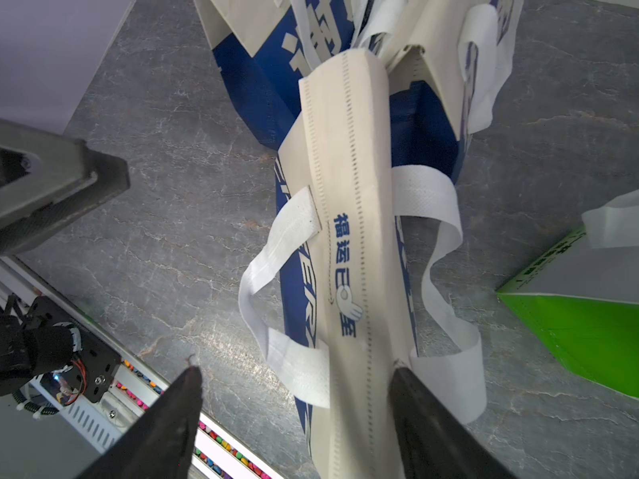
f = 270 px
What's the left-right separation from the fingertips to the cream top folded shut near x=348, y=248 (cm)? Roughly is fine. Right 2 centimeters.
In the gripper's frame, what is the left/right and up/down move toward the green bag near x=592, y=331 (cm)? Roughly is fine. Right 24 centimeters, down 7 centimeters.
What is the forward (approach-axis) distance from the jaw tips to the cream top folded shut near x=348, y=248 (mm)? 36 millimeters.
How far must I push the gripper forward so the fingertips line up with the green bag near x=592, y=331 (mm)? 98 millimeters.
